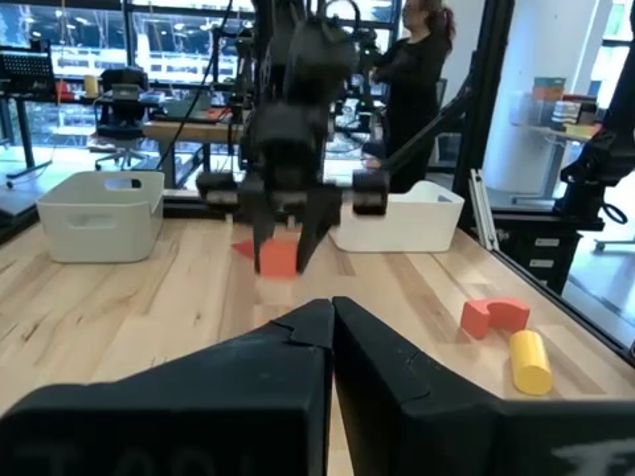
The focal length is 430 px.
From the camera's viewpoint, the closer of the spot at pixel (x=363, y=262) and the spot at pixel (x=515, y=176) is the spot at pixel (x=363, y=262).
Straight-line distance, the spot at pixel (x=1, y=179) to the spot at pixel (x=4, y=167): 0.46 m.
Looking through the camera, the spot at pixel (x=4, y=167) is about 3.98 m away.
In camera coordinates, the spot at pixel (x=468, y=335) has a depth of 0.46 m.
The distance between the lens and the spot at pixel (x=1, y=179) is 3.62 m.
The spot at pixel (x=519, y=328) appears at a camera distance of 0.47 m.
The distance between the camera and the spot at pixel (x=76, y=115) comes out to 4.06 m.
